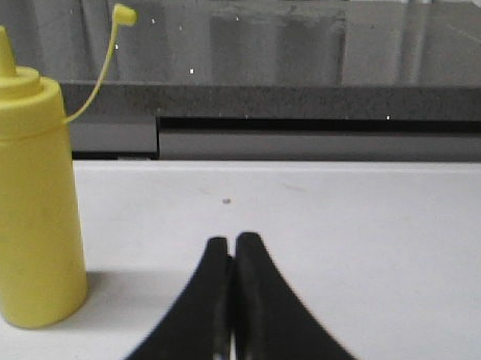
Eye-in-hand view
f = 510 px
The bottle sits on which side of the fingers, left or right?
left
